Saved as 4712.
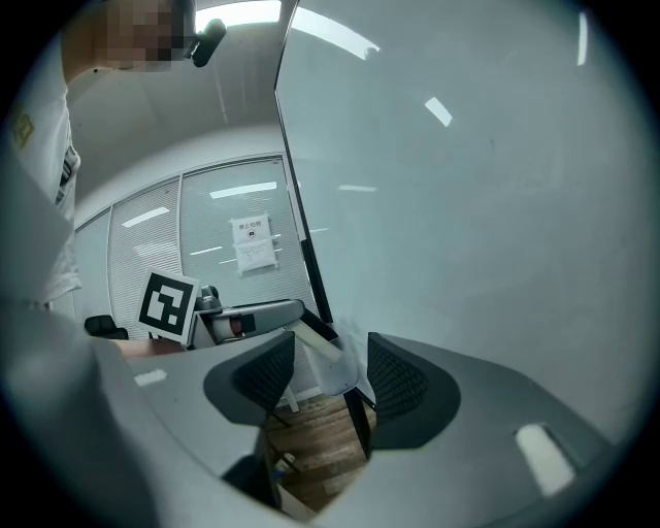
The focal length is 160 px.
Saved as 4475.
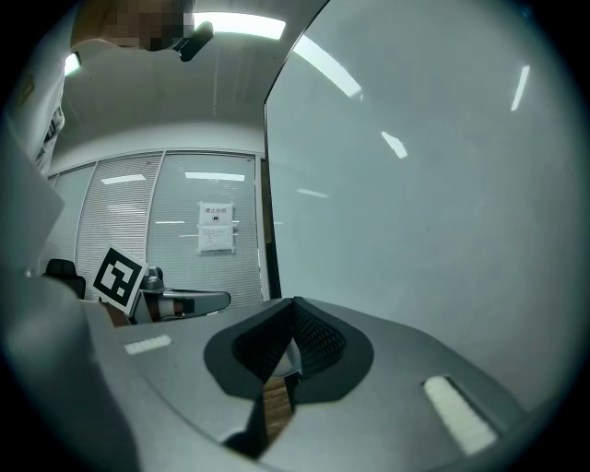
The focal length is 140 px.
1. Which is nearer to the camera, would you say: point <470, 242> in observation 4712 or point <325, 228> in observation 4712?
Looks like point <470, 242> in observation 4712.
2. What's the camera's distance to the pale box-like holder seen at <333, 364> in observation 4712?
The pale box-like holder seen at <333, 364> in observation 4712 sits about 198 millimeters away.
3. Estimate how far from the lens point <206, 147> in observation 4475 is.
About 1261 millimeters from the camera.
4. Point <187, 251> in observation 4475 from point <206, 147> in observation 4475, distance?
About 1151 millimeters.
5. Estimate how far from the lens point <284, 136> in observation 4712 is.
Estimated at 324 millimeters.
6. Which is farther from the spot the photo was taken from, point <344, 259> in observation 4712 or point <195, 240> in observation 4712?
My answer is point <195, 240> in observation 4712.
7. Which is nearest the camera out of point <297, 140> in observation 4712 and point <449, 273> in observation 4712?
Looks like point <449, 273> in observation 4712.
